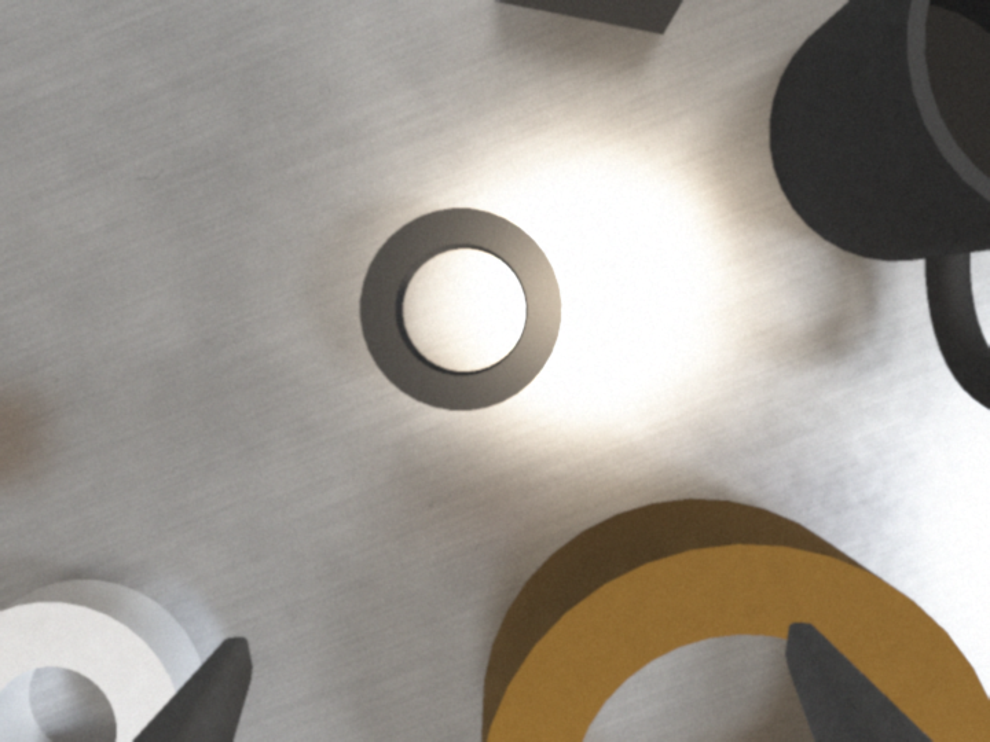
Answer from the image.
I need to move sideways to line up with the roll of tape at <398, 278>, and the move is 0.026 meters to the left.
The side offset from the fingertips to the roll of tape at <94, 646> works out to 0.102 meters to the left.
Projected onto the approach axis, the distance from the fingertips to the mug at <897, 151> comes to 0.081 meters.
